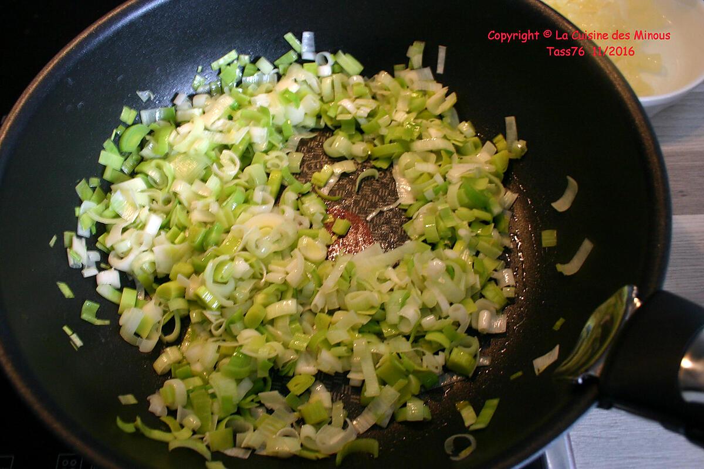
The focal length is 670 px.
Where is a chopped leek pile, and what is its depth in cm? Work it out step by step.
Position in the image: (278, 240)
Edges: (84, 318), (524, 149)
Size in the image = √((524 - 84)² + (318 - 149)²) = 471 px
Physical size ≈ 20.6 cm
Distance = focal length · physical size / size in the image = 670 · 20.6 / 471 = 29.3 cm
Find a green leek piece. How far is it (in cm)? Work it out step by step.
Position in the image: (201, 408)
Edges: (198, 388), (205, 432)
Size in the image = √((205 - 198)² + (432 - 388)²) = 45 px
Physical size ≈ 1.7 cm
Distance = focal length · physical size / size in the image = 670 · 1.7 / 45 = 25.3 cm
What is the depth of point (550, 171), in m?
0.299
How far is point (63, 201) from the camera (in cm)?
28.6
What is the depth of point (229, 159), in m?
0.314
